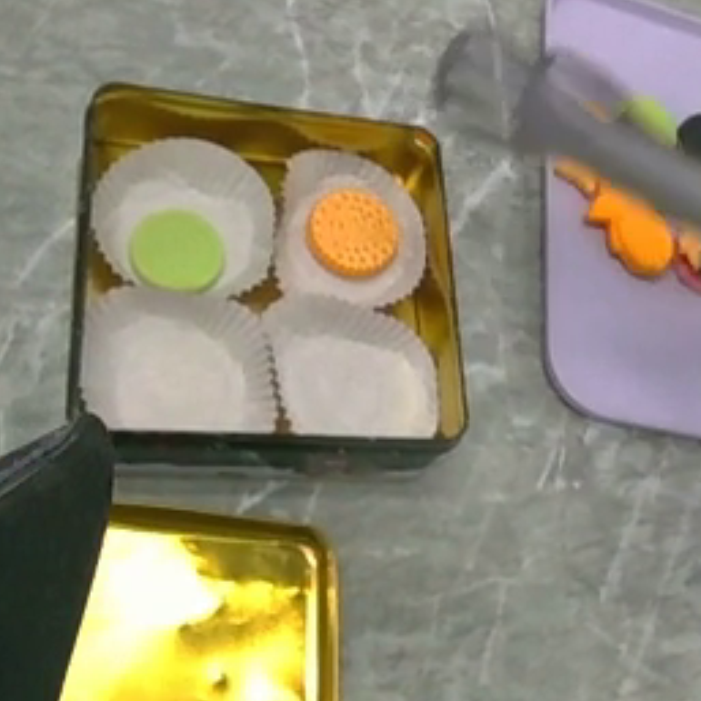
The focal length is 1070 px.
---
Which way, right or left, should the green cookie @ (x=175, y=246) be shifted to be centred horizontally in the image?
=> right
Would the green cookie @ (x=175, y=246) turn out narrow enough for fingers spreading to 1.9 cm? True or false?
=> False.
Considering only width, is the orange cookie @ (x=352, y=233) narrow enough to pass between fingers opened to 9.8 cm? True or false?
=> True.
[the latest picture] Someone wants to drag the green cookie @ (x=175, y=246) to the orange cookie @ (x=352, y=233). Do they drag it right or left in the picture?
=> right
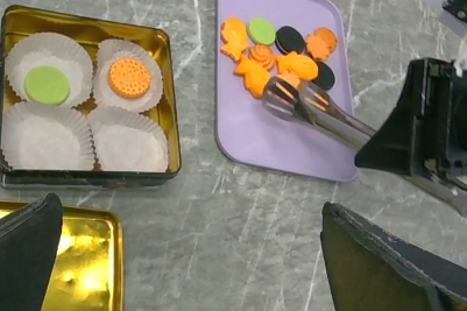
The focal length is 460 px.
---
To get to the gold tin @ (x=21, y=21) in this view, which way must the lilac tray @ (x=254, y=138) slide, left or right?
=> left
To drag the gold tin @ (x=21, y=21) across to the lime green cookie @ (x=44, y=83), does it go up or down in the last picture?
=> down
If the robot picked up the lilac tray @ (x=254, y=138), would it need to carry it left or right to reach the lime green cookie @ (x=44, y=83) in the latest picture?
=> left
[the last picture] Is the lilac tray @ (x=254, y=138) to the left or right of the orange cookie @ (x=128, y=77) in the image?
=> right
